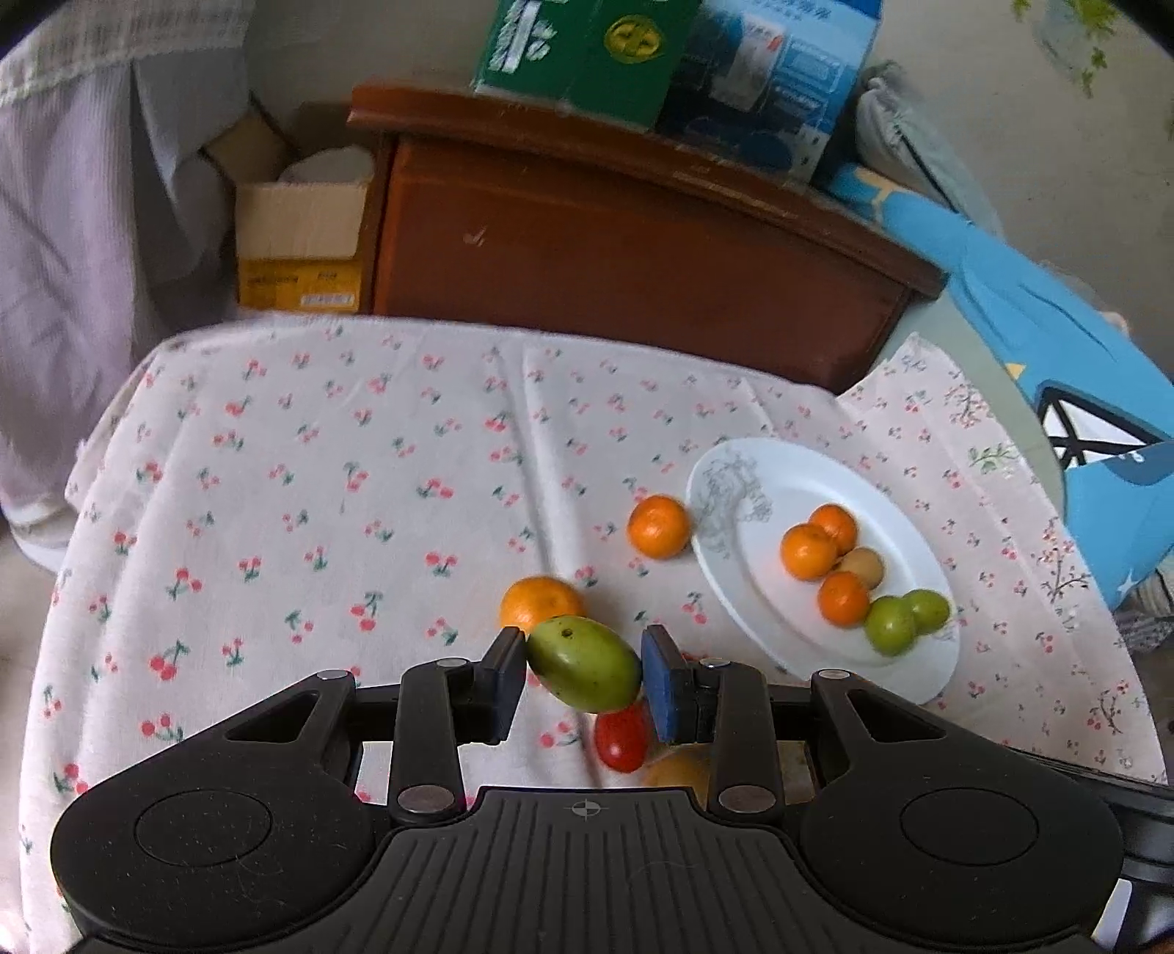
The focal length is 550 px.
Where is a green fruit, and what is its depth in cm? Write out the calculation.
Position in the image: (577, 657)
Edge pixels: (555, 695), (613, 632)
Size in the image = sqrt((613 - 555)^2 + (695 - 632)^2) = 86 px
True size ≈ 2.3 cm
Distance from the camera = focal length * true size / size in the image = 550 * 2.3 / 86 = 14.7 cm
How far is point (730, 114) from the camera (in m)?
0.460
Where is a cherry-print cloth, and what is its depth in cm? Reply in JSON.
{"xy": [295, 498], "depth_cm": 22.9}
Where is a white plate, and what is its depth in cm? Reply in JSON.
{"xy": [752, 488], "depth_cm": 32.8}
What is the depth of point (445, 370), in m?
0.325
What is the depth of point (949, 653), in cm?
26.7
